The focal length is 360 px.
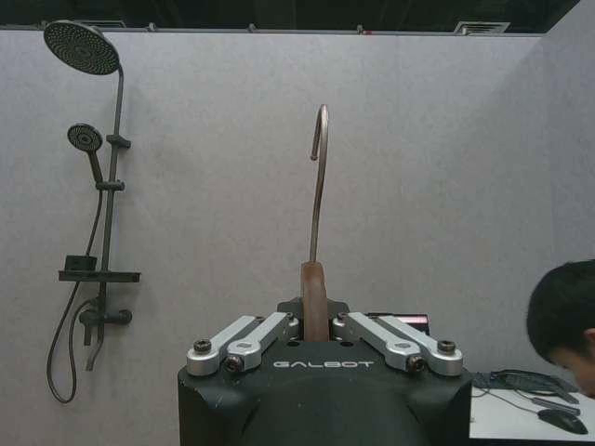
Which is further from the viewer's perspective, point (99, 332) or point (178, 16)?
point (178, 16)

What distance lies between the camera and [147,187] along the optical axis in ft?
4.983

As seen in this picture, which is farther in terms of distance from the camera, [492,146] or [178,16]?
[178,16]

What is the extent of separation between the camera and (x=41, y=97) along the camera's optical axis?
1572mm

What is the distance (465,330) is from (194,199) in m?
1.212

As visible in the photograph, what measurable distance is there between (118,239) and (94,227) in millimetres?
106

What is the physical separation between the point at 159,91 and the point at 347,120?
0.818 m

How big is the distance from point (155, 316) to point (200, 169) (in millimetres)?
625

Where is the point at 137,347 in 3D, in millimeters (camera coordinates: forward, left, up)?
(1441, 621, -490)

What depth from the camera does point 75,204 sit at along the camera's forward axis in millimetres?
1513

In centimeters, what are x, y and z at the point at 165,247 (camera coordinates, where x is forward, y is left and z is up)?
(148.8, 52.4, -9.2)

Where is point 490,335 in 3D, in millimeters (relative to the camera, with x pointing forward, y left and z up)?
(1429, -781, -439)

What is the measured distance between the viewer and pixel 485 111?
1534mm

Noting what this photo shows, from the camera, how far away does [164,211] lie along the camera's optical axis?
1505mm

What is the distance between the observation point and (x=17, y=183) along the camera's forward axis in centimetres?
152.9

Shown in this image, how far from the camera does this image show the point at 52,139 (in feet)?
5.082

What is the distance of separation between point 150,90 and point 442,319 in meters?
1.552

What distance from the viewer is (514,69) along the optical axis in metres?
1.553

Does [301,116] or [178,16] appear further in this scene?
[178,16]

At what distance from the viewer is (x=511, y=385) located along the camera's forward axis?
1259 millimetres

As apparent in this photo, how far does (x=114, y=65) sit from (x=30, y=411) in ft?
4.470
